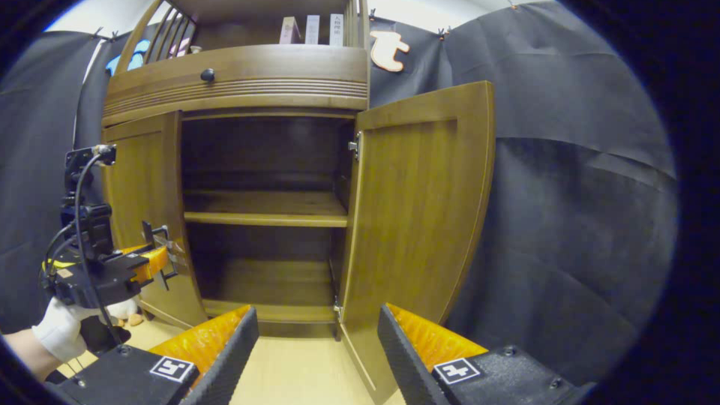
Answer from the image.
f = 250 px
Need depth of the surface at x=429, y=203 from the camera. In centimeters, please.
The estimated depth of the surface at x=429, y=203 from the camera is 22.8 centimeters.

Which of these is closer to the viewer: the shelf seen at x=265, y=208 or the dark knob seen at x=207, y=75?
Of the shelf seen at x=265, y=208 and the dark knob seen at x=207, y=75, the camera is closer to the dark knob.

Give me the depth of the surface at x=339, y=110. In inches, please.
Measured from the camera, the surface at x=339, y=110 is 14.9 inches away.

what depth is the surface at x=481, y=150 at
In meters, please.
The estimated depth of the surface at x=481, y=150 from the camera is 0.162 meters.

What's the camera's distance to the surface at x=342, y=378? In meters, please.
The distance from the camera to the surface at x=342, y=378 is 0.409 meters.

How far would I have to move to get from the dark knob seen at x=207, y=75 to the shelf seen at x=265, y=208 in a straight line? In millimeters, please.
distance from the dark knob seen at x=207, y=75 to the shelf seen at x=265, y=208 is roughly 328 millimeters

